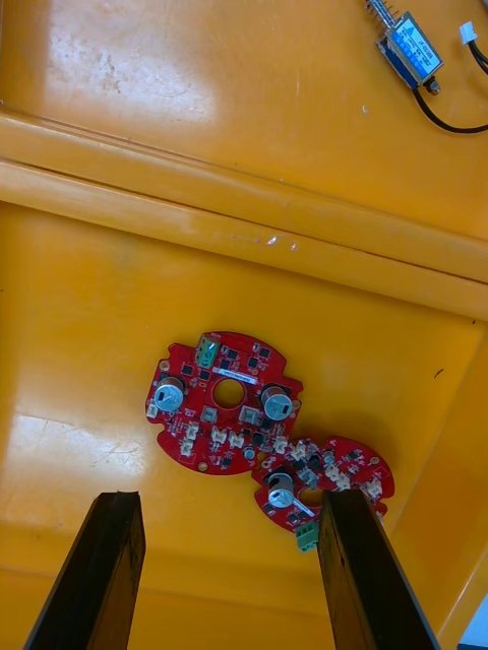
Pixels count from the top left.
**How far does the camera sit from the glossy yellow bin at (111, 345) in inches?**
Somewhere near 9.5 inches.

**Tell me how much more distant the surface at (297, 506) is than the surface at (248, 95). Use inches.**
Looks like 2.8 inches.

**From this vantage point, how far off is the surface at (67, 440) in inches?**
Roughly 10.3 inches from the viewpoint.

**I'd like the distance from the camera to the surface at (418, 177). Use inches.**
The camera is 8.5 inches from the surface at (418, 177).

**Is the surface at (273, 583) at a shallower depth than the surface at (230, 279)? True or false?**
False

